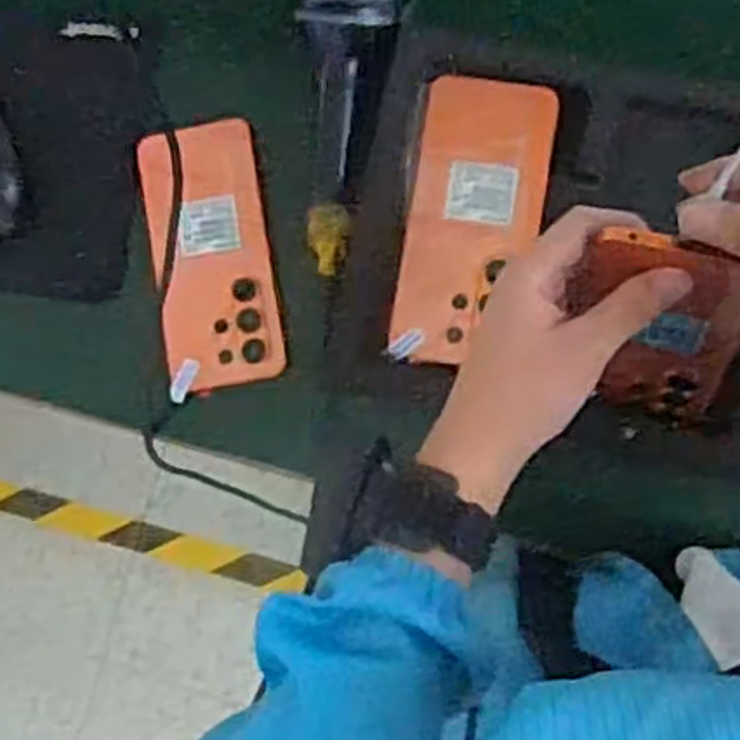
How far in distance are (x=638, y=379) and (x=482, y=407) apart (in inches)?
5.39

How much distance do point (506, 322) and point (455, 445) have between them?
0.060 m

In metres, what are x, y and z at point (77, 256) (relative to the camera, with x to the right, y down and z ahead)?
(-0.190, -0.076, 0.686)

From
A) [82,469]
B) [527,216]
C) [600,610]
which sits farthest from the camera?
[82,469]

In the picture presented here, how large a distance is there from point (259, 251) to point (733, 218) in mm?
339

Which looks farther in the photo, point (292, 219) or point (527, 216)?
point (292, 219)

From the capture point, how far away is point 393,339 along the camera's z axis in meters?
0.600

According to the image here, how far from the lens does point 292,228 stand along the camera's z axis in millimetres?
663

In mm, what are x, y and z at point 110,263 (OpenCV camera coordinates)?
(-169, -72, 685)

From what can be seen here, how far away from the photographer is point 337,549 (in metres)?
0.466

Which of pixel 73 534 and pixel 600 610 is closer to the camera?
pixel 600 610

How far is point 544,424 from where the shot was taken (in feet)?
1.491

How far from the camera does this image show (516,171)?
23.15 inches

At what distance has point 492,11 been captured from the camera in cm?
59.3

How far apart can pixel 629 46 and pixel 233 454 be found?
13.66 inches

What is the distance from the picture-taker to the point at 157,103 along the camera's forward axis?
675 mm

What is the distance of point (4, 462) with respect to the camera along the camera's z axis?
4.620 ft

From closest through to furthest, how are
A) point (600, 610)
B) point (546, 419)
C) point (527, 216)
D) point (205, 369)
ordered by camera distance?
point (546, 419) → point (600, 610) → point (527, 216) → point (205, 369)

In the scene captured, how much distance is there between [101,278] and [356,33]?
23.3 cm

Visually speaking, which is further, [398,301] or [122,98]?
[122,98]

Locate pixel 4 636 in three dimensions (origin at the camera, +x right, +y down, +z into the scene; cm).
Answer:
(-47.1, 34.1, 140.8)

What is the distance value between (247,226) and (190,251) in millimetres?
40

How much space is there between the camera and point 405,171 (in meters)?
0.609
